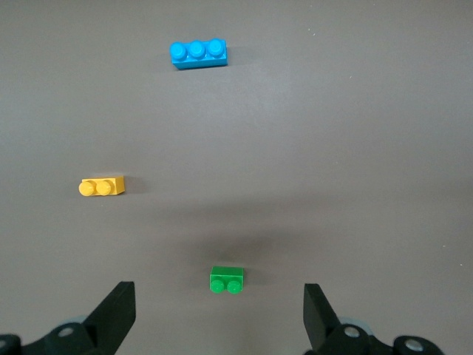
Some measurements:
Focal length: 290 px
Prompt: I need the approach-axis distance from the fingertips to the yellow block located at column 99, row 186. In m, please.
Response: Around 0.346 m forward.

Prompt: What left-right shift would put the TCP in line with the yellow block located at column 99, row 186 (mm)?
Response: 239 mm left, approximately.

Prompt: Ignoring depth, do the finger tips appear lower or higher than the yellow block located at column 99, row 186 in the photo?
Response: In the photo, the finger tips appear lower than the yellow block located at column 99, row 186.

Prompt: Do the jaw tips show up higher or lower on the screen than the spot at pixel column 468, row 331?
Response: In the picture, the jaw tips appear higher than the spot at pixel column 468, row 331.

